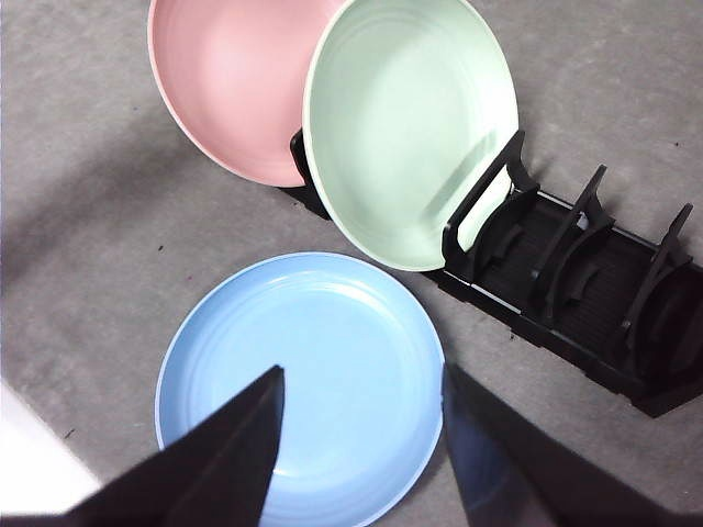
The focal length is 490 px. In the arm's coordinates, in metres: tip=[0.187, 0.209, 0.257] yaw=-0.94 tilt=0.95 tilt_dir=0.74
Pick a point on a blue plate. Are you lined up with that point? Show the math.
Blue plate: pixel (355, 343)
Where the gripper would land if lowered straight down: (414, 503)
Gap right in the image: about -0.038 m
Gap up in the image: about 0.107 m
Image right, in the arm's axes = (cos(yaw), sin(yaw)) = (cos(-0.94), sin(-0.94)) = (0.590, -0.808)
Image up, in the arm's axes = (-sin(yaw), cos(yaw)) = (0.808, 0.590)
Move = gap right * image right + gap up * image up = -0.038 * (0.590, -0.808) + 0.107 * (0.808, 0.590) = (0.064, 0.094) m
Target = tip + move = (0.187, 0.209) + (0.064, 0.094) = (0.251, 0.303) m
Distance to move = sqrt(0.064^2 + 0.094^2) = 0.114 m
Lined up (within 0.02 m)? 0.114 >= 0.02, so no
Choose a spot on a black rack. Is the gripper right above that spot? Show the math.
Black rack: pixel (609, 299)
Where the gripper would land if lowered straight down: (414, 503)
Gap right in the image: about 0.151 m
Gap up in the image: about 0.135 m
Image right, in the arm's axes = (cos(yaw), sin(yaw)) = (cos(-0.94), sin(-0.94)) = (0.590, -0.808)
Image up, in the arm's axes = (-sin(yaw), cos(yaw)) = (0.808, 0.590)
Move = gap right * image right + gap up * image up = 0.151 * (0.590, -0.808) + 0.135 * (0.808, 0.590) = (0.198, -0.042) m
Target = tip + move = (0.187, 0.209) + (0.198, -0.042) = (0.385, 0.167) m
Distance to move = sqrt(0.198^2 + (-0.042)^2) = 0.202 m
Lined up (within 0.02 m)? 0.202 >= 0.02, so no
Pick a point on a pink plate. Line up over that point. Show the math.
Pink plate: pixel (231, 59)
Where the gripper would land if lowered straight down: (414, 503)
Gap right in the image: about -0.126 m
Gap up in the image: about 0.315 m
Image right, in the arm's axes = (cos(yaw), sin(yaw)) = (cos(-0.94), sin(-0.94)) = (0.590, -0.808)
Image up, in the arm's axes = (-sin(yaw), cos(yaw)) = (0.808, 0.590)
Move = gap right * image right + gap up * image up = -0.126 * (0.590, -0.808) + 0.315 * (0.808, 0.590) = (0.180, 0.288) m
Target = tip + move = (0.187, 0.209) + (0.180, 0.288) = (0.367, 0.497) m
Distance to move = sqrt(0.180^2 + 0.288^2) = 0.340 m
Already lined up (within 0.02 m)? 0.340 >= 0.02, so no
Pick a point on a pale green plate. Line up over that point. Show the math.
Pale green plate: pixel (411, 107)
Where the gripper would land if lowered straight down: (414, 503)
Gap right in the image: about 0.016 m
Gap up in the image: about 0.259 m
Image right, in the arm's axes = (cos(yaw), sin(yaw)) = (cos(-0.94), sin(-0.94)) = (0.590, -0.808)
Image up, in the arm's axes = (-sin(yaw), cos(yaw)) = (0.808, 0.590)
Move = gap right * image right + gap up * image up = 0.016 * (0.590, -0.808) + 0.259 * (0.808, 0.590) = (0.219, 0.140) m
Target = tip + move = (0.187, 0.209) + (0.219, 0.140) = (0.406, 0.349) m
Distance to move = sqrt(0.219^2 + 0.140^2) = 0.260 m
Already lined up (within 0.02 m)? 0.260 >= 0.02, so no
